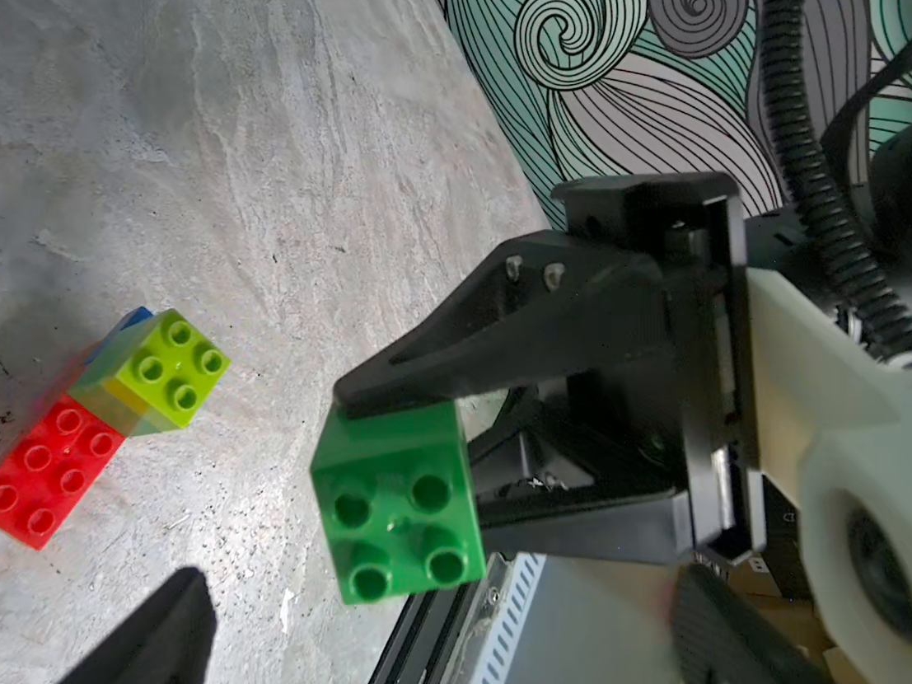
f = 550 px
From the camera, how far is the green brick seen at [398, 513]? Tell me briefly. The depth of the green brick seen at [398, 513] is 120 mm.
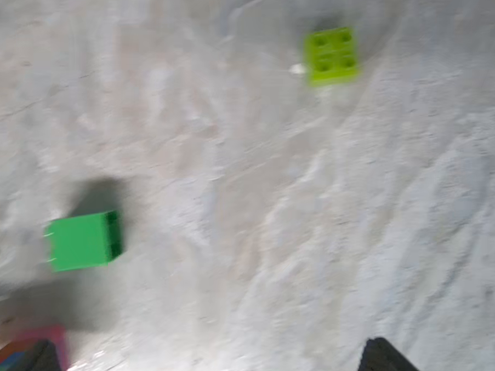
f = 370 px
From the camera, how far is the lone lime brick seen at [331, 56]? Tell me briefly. The depth of the lone lime brick seen at [331, 56] is 250 mm.
